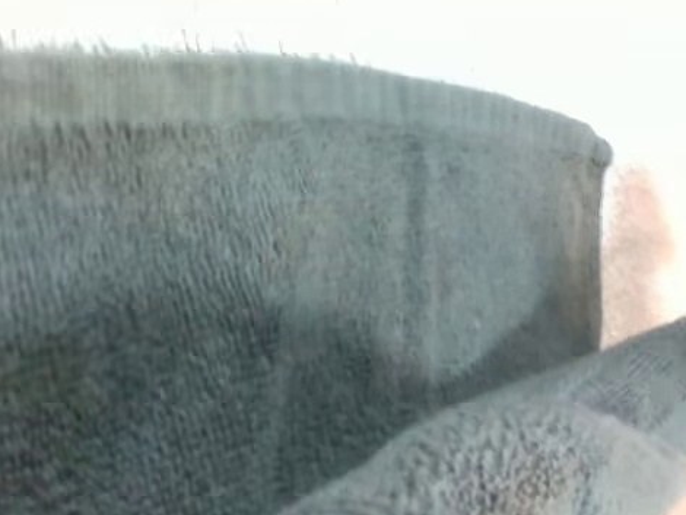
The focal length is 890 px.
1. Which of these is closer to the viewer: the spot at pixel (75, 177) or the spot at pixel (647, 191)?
the spot at pixel (75, 177)
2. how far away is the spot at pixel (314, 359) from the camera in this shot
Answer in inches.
5.5 in
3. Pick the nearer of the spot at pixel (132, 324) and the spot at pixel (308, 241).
the spot at pixel (132, 324)
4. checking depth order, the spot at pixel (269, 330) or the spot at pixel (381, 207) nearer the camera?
the spot at pixel (269, 330)
